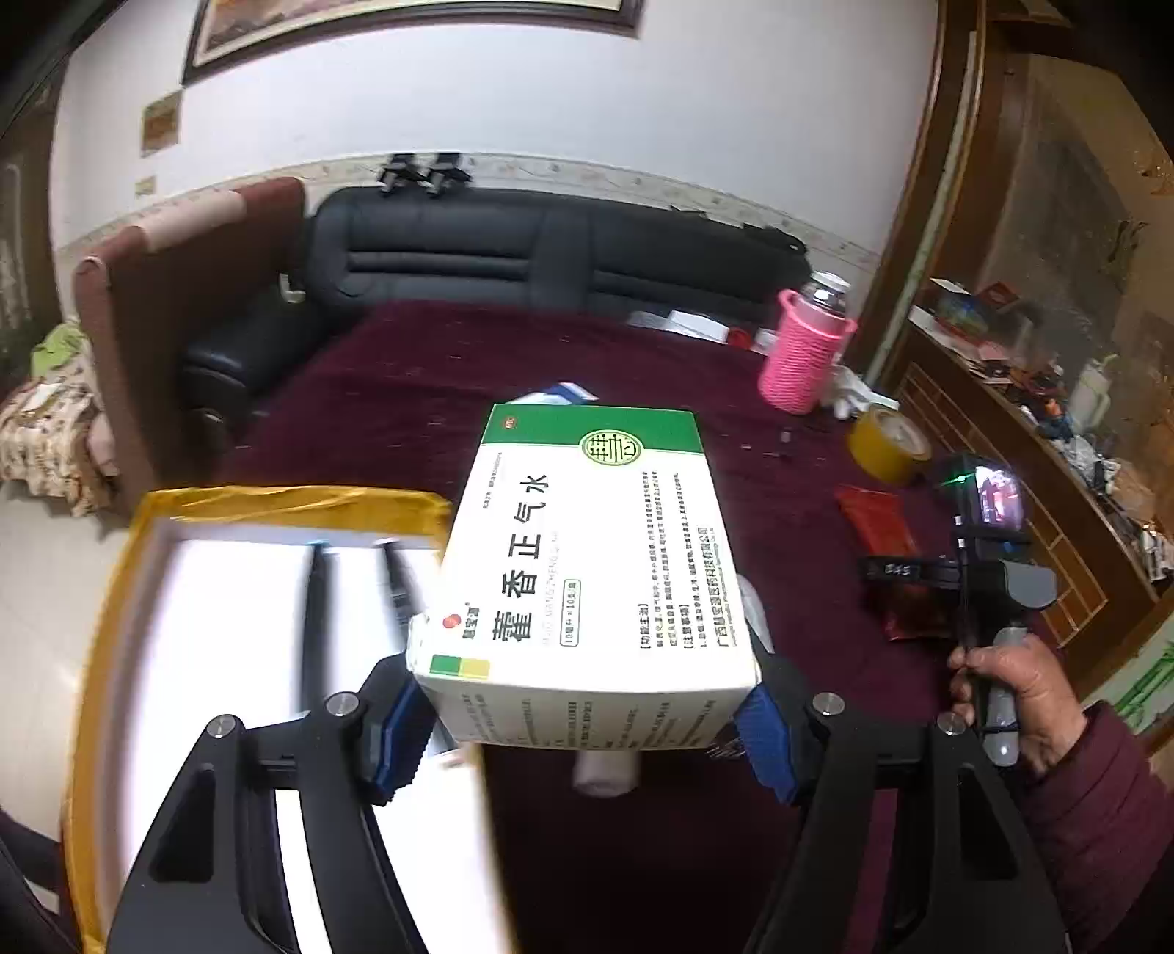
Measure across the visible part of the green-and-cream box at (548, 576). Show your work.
True size ≈ 6.6 cm
Opposite edges: (441, 575), (736, 578)
Size in pixels = √((736 - 441)² + (578 - 575)²) = 295 px
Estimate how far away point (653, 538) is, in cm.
10.5
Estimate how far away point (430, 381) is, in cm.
44.3
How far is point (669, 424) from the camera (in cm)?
13.7
